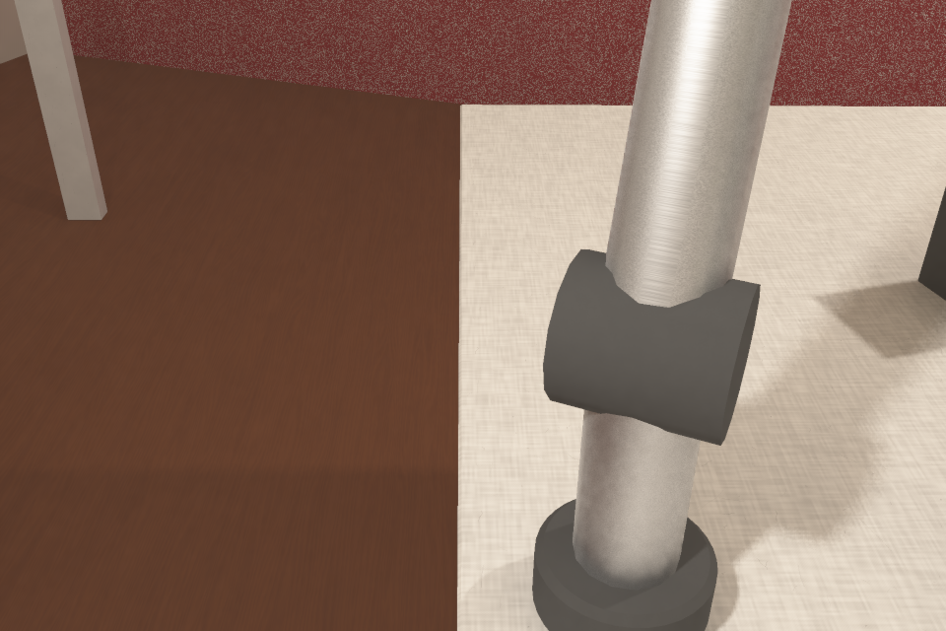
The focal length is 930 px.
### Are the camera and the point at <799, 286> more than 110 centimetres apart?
Nope.

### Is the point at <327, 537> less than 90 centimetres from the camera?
Nope.

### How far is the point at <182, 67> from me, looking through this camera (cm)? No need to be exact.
From the look of it, the point at <182, 67> is 348 centimetres from the camera.

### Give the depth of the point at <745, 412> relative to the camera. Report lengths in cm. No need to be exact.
In camera coordinates, the point at <745, 412> has a depth of 59 centimetres.

